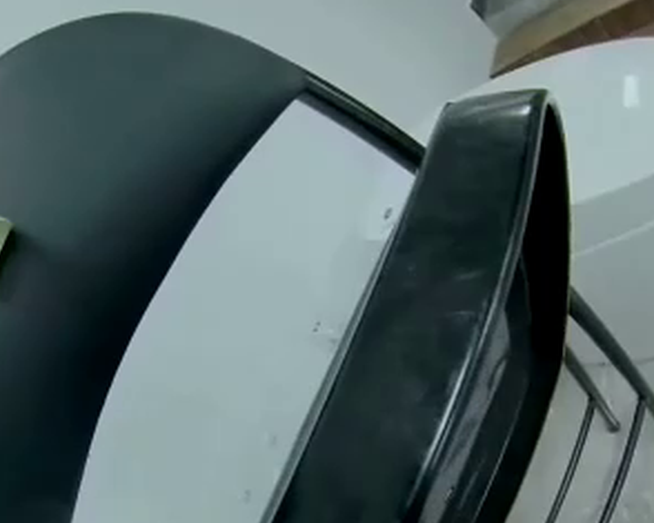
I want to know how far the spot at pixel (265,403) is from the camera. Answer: 683 mm
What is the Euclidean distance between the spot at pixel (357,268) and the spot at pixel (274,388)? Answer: 365 mm
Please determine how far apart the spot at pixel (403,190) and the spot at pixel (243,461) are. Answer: 641 mm
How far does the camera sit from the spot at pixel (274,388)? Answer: 702 mm
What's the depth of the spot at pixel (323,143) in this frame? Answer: 914 mm
